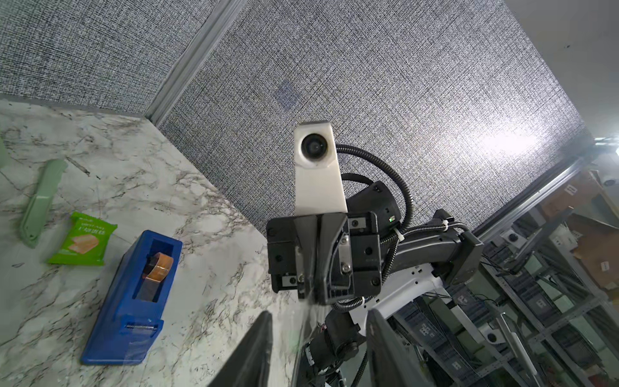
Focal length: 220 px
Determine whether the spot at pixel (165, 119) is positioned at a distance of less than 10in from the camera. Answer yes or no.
No.
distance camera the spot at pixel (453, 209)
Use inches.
28.0in.
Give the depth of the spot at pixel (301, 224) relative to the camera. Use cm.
16.2cm.
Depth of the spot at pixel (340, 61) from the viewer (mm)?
643mm.
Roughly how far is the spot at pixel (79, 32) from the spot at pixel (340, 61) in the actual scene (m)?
0.583m.
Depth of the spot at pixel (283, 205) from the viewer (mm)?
741mm.
